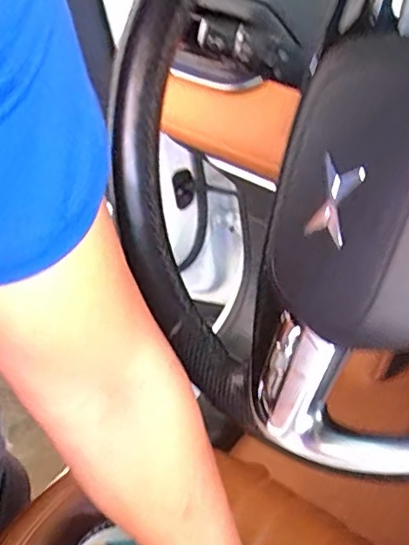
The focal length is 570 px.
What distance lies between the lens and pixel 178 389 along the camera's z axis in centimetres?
36.2

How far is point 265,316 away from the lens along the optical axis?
381 millimetres

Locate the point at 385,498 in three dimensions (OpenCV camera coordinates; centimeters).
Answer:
(33.6, 42.4, 97.0)

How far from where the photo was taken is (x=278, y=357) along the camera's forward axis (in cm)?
37.6

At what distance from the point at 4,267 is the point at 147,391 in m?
0.13

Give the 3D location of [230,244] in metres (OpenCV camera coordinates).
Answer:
(0.065, -0.052, 1.282)

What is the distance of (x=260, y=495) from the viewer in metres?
0.61

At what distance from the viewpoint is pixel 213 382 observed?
42.6cm

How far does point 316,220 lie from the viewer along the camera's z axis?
0.31 m

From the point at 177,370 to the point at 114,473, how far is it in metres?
0.07

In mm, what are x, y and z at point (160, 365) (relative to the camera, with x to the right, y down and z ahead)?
(-26, 59, 352)

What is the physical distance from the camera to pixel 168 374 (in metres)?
0.35

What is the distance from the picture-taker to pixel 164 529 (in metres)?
0.38

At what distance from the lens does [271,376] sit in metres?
0.38
